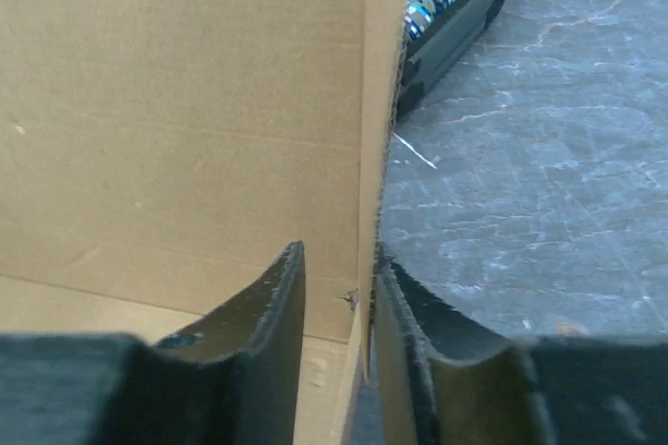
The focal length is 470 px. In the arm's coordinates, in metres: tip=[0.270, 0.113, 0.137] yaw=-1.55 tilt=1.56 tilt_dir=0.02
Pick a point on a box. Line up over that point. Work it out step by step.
Box: pixel (141, 81)
Spot straight below the gripper: (352, 379)
Gap right in the picture ≈ -0.066 m
Gap up in the picture ≈ 0.051 m
Picture right, in the arm's axes = (cos(yaw), sin(yaw)) = (cos(-1.55), sin(-1.55)) = (0.021, -1.000)
Picture up, in the arm's axes = (-sin(yaw), cos(yaw)) = (1.000, 0.021)
Move = gap right × picture right + gap up × picture up = -0.066 × (0.021, -1.000) + 0.051 × (1.000, 0.021) = (0.050, 0.067) m
Target = tip + move = (0.270, 0.113) + (0.050, 0.067) = (0.320, 0.180) m
Length of the move = √(0.050² + 0.067²) = 0.084 m
Lined up before the move (within 0.02 m)? 0.084 ≥ 0.02, so no
